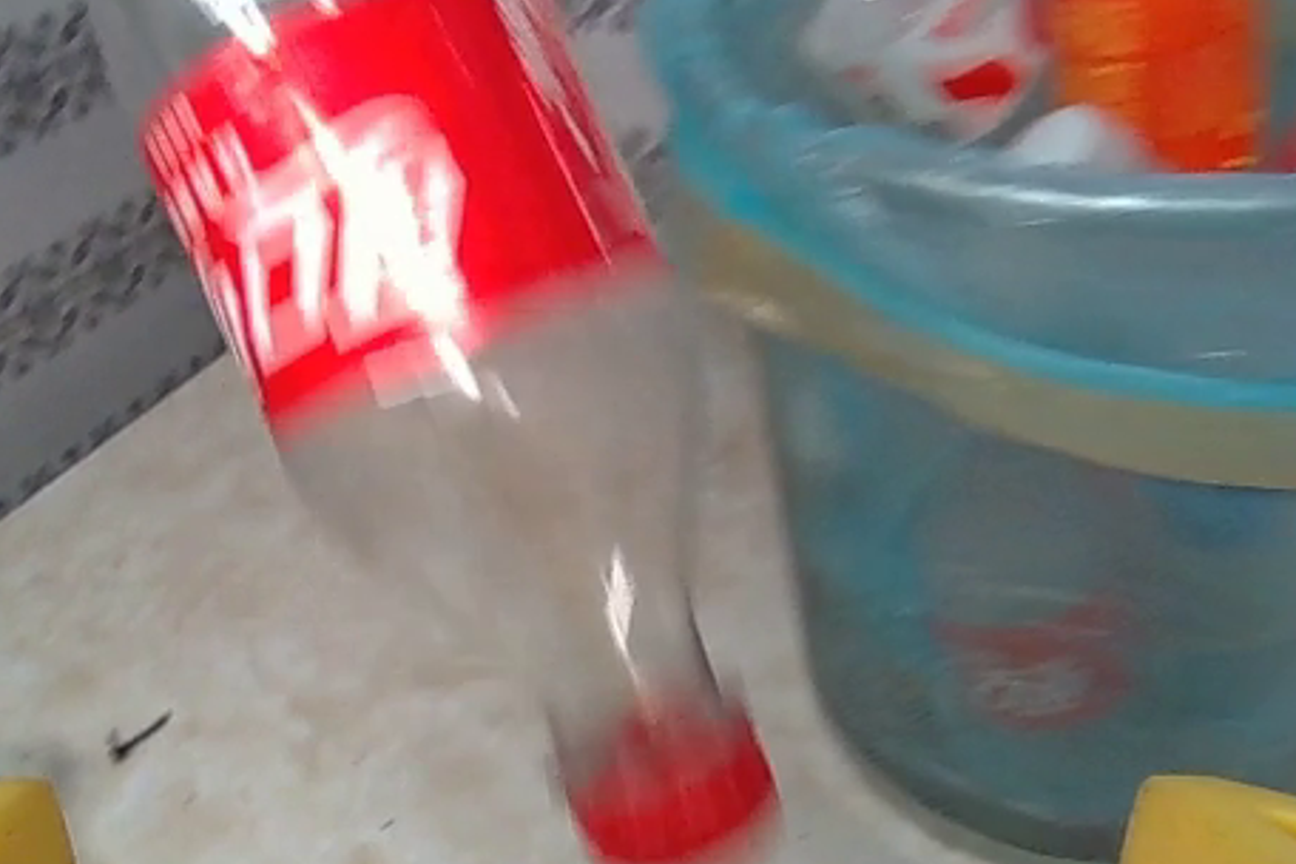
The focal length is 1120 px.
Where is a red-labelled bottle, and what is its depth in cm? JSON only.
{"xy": [399, 197], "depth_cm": 13.9}
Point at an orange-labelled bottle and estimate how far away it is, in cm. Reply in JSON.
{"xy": [1158, 27], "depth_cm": 30.6}
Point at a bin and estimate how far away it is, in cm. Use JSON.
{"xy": [1044, 387], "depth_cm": 25.6}
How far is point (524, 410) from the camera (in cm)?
14.2
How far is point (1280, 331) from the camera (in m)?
0.23
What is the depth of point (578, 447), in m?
0.14
